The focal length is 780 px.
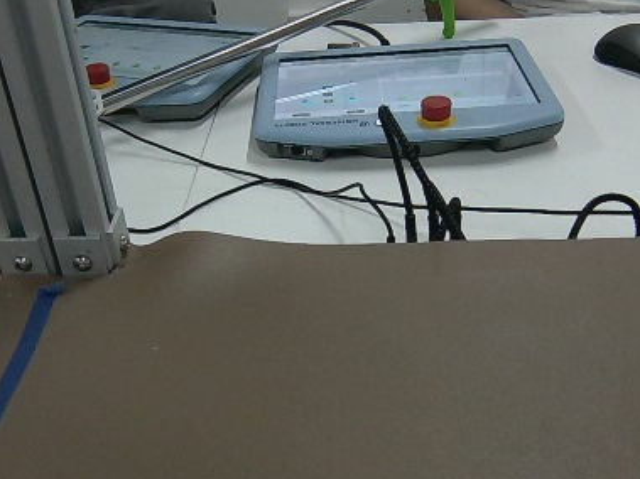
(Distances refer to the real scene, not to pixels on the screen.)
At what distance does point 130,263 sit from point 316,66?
50.6 cm

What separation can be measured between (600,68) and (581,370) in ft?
2.121

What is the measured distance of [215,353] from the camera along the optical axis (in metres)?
0.375

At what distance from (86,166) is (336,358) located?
158 mm

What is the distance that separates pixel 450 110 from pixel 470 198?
0.095m

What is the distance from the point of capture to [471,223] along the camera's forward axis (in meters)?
0.653

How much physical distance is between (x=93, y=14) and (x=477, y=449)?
0.932 metres

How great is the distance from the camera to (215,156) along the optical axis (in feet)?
2.553

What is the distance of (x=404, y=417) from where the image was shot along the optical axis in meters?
0.335

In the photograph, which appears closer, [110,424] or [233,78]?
[110,424]

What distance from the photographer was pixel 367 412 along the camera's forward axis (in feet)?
1.109

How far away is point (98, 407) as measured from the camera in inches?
13.72

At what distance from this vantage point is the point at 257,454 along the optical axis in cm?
32.2

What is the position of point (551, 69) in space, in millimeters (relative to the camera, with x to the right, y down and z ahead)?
(270, -198, 917)

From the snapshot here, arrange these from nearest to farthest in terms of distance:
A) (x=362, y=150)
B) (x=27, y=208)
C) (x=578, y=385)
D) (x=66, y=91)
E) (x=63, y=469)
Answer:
1. (x=63, y=469)
2. (x=578, y=385)
3. (x=66, y=91)
4. (x=27, y=208)
5. (x=362, y=150)

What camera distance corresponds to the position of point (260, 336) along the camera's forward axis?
384mm

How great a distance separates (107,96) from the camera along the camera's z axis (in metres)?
0.794

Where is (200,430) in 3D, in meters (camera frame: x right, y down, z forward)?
(-0.052, 0.083, 0.334)

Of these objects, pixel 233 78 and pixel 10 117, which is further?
pixel 233 78

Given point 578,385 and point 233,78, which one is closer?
point 578,385

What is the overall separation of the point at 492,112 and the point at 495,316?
410 millimetres

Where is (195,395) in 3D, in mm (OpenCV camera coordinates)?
(-57, 71, 352)

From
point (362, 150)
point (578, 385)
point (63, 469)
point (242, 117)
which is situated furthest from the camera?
point (242, 117)
